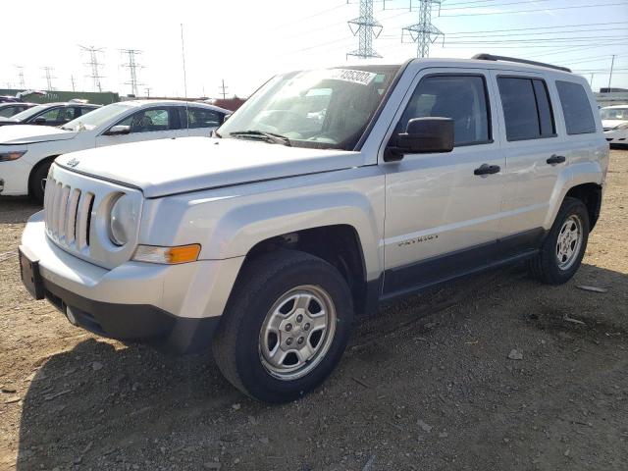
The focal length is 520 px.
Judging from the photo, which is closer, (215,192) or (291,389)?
(215,192)

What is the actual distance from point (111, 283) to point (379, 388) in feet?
5.66

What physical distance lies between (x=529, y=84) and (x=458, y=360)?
2.42 meters

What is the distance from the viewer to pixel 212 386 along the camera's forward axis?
3189mm

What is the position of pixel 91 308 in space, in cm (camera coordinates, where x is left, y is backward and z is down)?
(107, -250, 35)

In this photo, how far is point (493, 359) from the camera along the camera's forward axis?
3613 millimetres

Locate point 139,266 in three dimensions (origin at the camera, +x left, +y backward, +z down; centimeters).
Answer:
(81, -240, 14)

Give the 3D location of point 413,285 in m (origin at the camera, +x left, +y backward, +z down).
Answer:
(-0.69, -3.57, 0.34)

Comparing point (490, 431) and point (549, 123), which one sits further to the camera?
point (549, 123)

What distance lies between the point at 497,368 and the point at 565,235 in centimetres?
220

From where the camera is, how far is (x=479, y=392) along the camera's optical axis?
125 inches

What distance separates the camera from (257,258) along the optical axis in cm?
282

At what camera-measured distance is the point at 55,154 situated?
7953 millimetres

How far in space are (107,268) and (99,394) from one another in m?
0.98

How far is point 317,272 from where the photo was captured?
2.91 m

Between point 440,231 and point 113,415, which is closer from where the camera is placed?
point 113,415

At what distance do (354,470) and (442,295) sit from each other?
2491 millimetres

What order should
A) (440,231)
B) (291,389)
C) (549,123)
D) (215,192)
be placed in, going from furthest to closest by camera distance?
1. (549,123)
2. (440,231)
3. (291,389)
4. (215,192)

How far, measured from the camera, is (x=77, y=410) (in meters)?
2.92

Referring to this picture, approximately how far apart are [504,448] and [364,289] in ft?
3.82

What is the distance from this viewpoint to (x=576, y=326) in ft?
13.7

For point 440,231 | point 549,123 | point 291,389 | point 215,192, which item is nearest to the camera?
point 215,192

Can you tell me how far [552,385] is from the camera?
3289 millimetres
